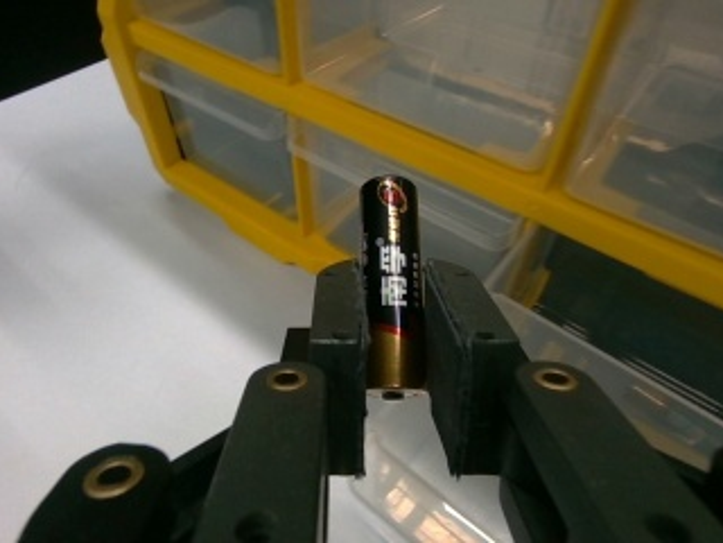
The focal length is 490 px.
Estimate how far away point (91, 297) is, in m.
0.294
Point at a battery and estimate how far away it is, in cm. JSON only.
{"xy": [389, 263], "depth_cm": 9.1}
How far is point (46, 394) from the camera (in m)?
0.252
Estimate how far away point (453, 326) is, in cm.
7.5
